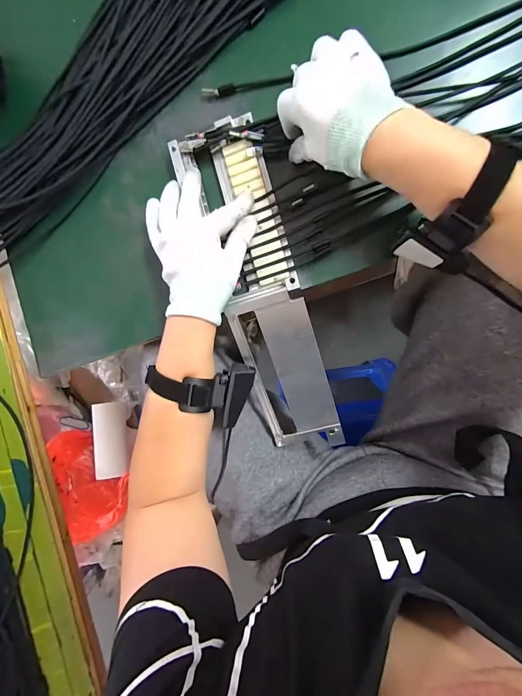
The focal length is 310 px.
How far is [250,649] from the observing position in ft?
0.64

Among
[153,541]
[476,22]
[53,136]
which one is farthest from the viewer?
[53,136]

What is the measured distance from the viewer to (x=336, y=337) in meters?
1.12

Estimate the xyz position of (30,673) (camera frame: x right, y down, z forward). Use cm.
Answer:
(-29.0, 40.9, 39.5)

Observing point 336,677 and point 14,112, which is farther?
point 14,112

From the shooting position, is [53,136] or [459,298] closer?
[459,298]

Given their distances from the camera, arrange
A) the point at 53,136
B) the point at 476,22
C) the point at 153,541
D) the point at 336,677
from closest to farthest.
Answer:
the point at 336,677 → the point at 153,541 → the point at 476,22 → the point at 53,136

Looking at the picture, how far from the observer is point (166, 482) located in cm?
31.4

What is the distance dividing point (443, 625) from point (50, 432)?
80.2 cm

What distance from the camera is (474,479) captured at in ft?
1.25

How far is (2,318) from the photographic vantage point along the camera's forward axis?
41.1 centimetres

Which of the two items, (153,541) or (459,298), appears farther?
(459,298)

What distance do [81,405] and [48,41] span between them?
2.288 ft

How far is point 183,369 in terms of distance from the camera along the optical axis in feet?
1.03

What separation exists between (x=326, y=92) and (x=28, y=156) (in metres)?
0.37

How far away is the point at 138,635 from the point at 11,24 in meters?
0.70

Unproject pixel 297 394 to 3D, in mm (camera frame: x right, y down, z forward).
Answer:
(45, 57, 383)

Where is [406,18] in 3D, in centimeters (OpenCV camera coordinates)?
(14.9, -33.7, 32.1)

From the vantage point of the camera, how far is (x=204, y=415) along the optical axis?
33.7 cm

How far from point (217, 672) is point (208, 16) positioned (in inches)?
22.98

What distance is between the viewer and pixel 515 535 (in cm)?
18.8

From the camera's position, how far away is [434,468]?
0.40m

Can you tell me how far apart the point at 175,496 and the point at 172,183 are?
0.34 metres
